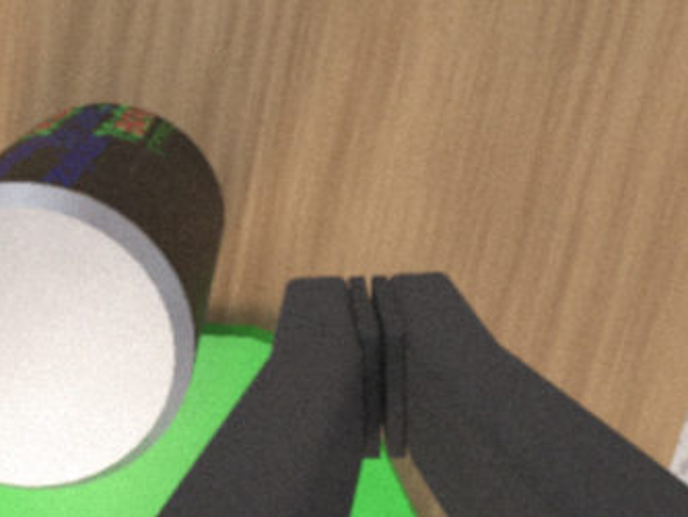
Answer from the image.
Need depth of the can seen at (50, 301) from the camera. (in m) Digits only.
0.203
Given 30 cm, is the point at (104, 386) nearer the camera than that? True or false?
true
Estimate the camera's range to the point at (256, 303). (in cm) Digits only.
32.4
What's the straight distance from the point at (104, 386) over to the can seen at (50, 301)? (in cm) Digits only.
2.3
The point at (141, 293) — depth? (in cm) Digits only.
20.3
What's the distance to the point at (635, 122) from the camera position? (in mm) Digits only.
310
